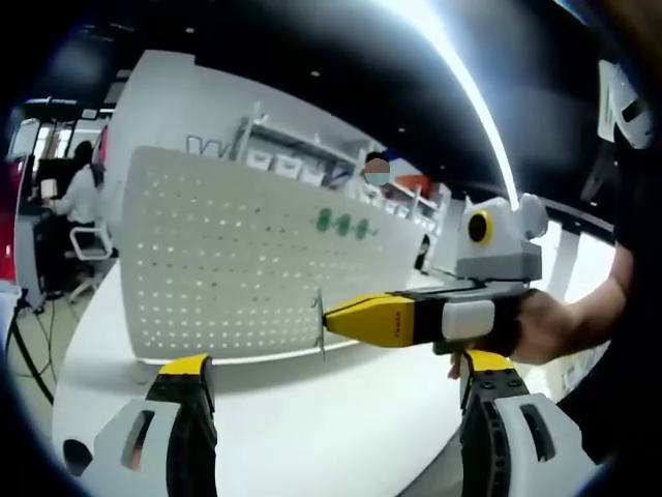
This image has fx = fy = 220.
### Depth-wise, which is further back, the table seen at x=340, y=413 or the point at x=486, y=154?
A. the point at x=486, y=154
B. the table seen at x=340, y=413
A

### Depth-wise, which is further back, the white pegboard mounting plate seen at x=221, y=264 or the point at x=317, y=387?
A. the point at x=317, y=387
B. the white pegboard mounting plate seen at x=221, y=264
A

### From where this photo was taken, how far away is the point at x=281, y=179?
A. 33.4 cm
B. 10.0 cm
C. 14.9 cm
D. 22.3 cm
A

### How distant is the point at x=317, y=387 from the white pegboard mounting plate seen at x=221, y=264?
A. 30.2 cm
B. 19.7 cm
A

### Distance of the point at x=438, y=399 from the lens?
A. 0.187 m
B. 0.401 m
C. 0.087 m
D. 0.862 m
B

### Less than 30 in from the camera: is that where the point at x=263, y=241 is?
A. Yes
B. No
A

